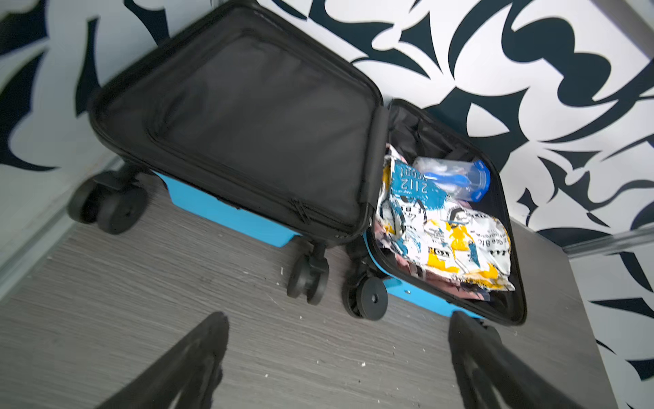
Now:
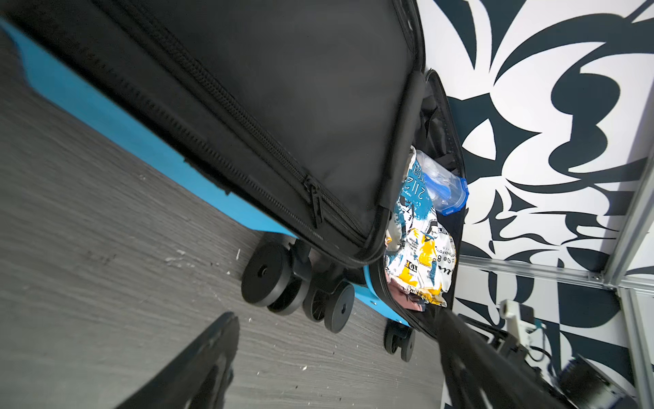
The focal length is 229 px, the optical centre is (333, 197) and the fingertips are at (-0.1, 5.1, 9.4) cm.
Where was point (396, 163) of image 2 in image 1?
[370, 171]
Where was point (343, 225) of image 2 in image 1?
[329, 221]
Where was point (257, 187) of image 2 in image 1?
[256, 206]
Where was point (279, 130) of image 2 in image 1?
[268, 178]
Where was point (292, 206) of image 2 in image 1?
[284, 214]
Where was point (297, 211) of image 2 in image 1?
[288, 216]
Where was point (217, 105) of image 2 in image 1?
[228, 175]
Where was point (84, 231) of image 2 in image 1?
[198, 266]
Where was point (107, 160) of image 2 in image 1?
[203, 230]
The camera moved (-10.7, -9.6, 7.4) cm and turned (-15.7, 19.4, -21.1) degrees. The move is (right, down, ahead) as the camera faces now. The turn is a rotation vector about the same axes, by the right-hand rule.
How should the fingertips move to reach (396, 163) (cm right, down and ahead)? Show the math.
Same point in image 1: (370, 171)
Lens distortion: small
Corrected for the turn = (370, 171) rotated by (15.7, -19.4, 21.1) degrees = (312, 107)
Shift in x = 312 - 396 = -84 px
Pixels from centre = 312 - 333 = -21 px
Depth = (focal length * move right - pixels from centre * move ahead) / shift = (229 * (-10.7) - (-21) * 7.4) / (-84) = (-2450.3 - (-155.4)) / (-84) = -2294.9 / (-84) = 27.3 cm
Right of the camera ~ 7.5 cm
Down from the camera ~ -3.7 cm
Offset = (right, down, depth) - fingertips = (7.5, -3.7, 27.3) - (-0.1, 5.1, 9.4) = (7.6, -8.8, 17.9) cm
If I closed now, would that point be between the fingertips? no
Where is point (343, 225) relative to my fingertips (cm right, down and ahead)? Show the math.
Same point in image 1: (329, 221)
Lens distortion: small
Corrected for the turn = (329, 221) rotated by (15.7, -19.4, 21.1) degrees = (252, 140)
Shift in x = 252 - 343 = -91 px
Pixels from centre = 252 - 333 = -81 px
Depth = (focal length * move right - pixels from centre * move ahead) / shift = (229 * (-10.7) - (-81) * 7.4) / (-91) = (-2450.3 - (-599.4)) / (-91) = -1850.9 / (-91) = 20.3 cm
Right of the camera = (x - centre x) * depth / focal length = (343 - 333) * 20.3 / 229 = 0.9 cm
Down from the camera = (y - centre y) * depth / focal length = (225 - 197) * 20.3 / 229 = 2.5 cm
Offset = (right, down, depth) - fingertips = (0.9, 2.5, 20.3) - (-0.1, 5.1, 9.4) = (1.0, -2.6, 10.9) cm
If I closed now, would that point be between the fingertips? no
